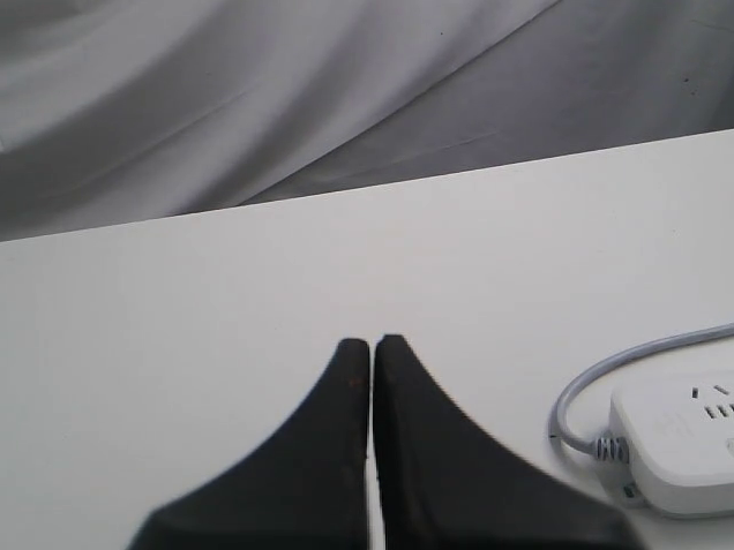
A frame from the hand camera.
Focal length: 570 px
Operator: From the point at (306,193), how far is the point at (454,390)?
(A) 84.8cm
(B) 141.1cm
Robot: A
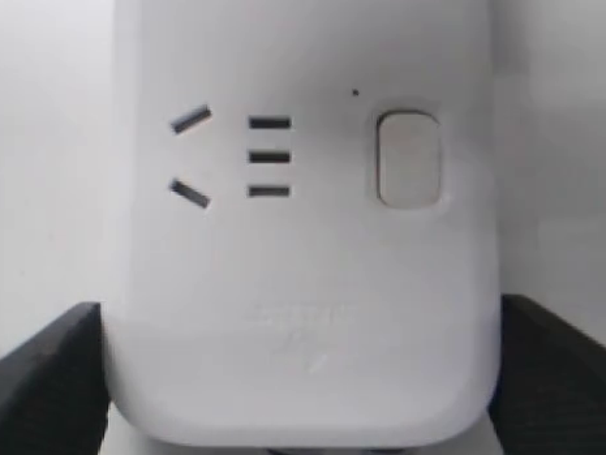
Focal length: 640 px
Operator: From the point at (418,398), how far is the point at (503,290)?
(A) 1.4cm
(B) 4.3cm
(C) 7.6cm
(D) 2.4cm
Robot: B
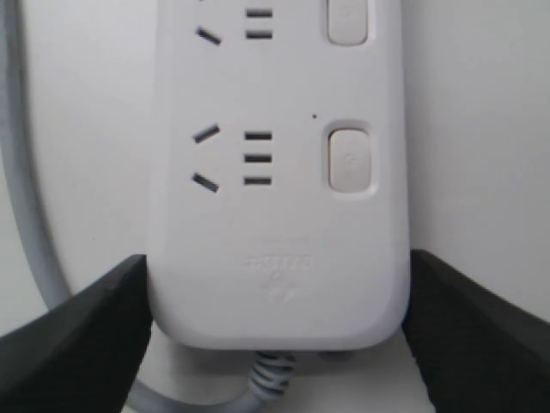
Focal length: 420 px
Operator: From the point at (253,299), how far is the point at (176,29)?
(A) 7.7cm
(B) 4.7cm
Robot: A
